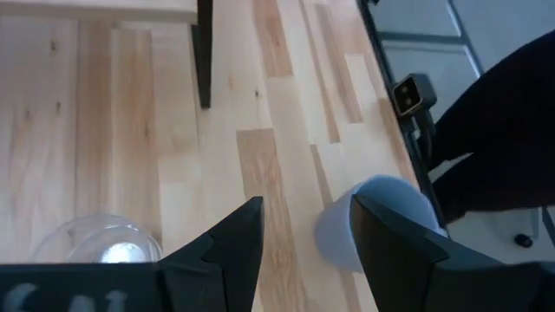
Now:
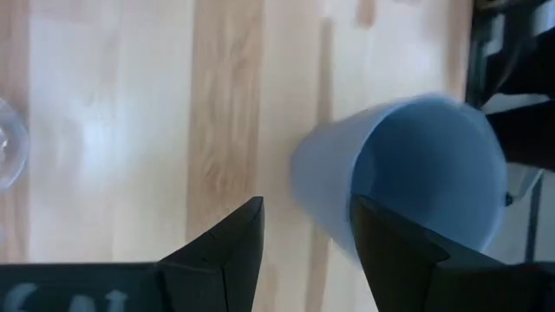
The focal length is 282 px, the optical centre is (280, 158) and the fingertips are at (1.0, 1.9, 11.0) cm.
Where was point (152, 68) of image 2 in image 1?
[223, 196]
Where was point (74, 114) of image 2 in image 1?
[184, 232]
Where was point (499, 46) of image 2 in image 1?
[419, 133]
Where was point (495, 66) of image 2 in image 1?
[422, 145]
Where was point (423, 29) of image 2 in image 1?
[371, 134]
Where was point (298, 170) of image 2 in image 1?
[321, 238]
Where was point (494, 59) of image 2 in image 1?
[420, 141]
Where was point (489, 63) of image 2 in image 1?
[419, 144]
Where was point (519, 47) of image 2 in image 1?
[428, 132]
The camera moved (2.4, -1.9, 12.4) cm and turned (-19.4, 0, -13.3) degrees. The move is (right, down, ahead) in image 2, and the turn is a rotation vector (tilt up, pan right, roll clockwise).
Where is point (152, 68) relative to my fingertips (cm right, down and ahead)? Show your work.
In image 1: (223, 196)
Lens distortion: small
With the camera's turn undone = (223, 196) rotated by (19.4, 0, 13.3) degrees = (226, 86)
Disparity in x = 226 - 152 = 74 px
Pixels from centre = 226 - 280 = -54 px
Depth = (focal length * move right - pixels from centre * move ahead) / disparity = (282 * 2.4 - (-54) * 12.4) / 74 = (676.8 - (-669.6)) / 74 = 1346.4 / 74 = 18.2 cm
Right of the camera = (x - centre x) * depth / focal length = (152 - 280) * 18.2 / 282 = -8.3 cm
Down from the camera = (y - centre y) * depth / focal length = (68 - 158) * 18.2 / 282 = -5.8 cm
Offset = (right, down, depth) - fingertips = (-8.3, -5.8, 18.2) - (1.0, 1.9, 11.0) = (-9.3, -7.7, 7.2) cm
Between the fingers? no
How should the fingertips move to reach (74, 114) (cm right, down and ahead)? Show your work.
In image 1: (184, 232)
Lens distortion: small
With the camera's turn undone = (184, 232) rotated by (19.4, 0, 13.3) degrees = (182, 112)
Disparity in x = 182 - 74 = 108 px
Pixels from centre = 182 - 280 = -98 px
Depth = (focal length * move right - pixels from centre * move ahead) / disparity = (282 * 2.4 - (-98) * 12.4) / 108 = (676.8 - (-1215.2)) / 108 = 1892 / 108 = 17.5 cm
Right of the camera ~ -13.0 cm
Down from the camera ~ -2.8 cm
Offset = (right, down, depth) - fingertips = (-13.0, -2.8, 17.5) - (1.0, 1.9, 11.0) = (-14.0, -4.7, 6.5) cm
Between the fingers? no
